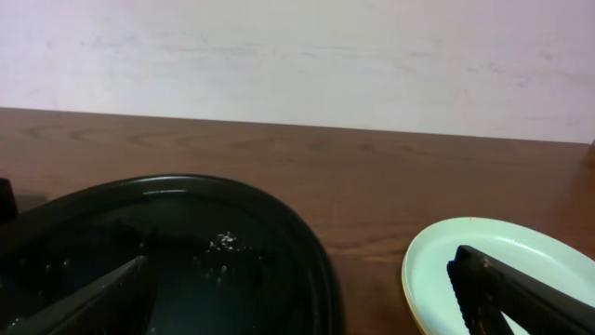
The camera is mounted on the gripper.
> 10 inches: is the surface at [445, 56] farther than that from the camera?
Yep.
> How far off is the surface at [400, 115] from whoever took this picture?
24.0 inches.
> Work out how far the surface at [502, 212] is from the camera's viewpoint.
15.9 inches.
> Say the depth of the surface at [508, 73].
21.9 inches.
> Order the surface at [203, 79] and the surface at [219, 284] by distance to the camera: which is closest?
The surface at [219, 284].
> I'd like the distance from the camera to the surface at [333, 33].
20.9 inches.
